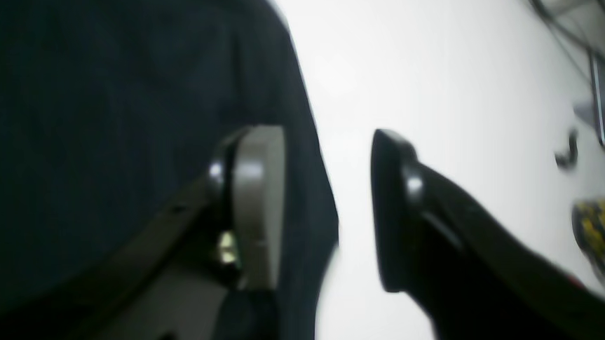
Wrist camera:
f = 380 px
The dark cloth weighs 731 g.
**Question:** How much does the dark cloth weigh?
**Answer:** The dark cloth weighs 731 g.

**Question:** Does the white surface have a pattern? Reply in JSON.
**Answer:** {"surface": "white", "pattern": "plain"}

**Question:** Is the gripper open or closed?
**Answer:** Open

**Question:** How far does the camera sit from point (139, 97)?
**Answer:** 21.7 cm

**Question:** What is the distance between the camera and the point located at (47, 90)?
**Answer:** 19.4 cm

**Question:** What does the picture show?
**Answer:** A blurry close-up of two dark gripper fingers over a piece of dark cloth on a white surface, with a dark object with metallic parts at the right edge.

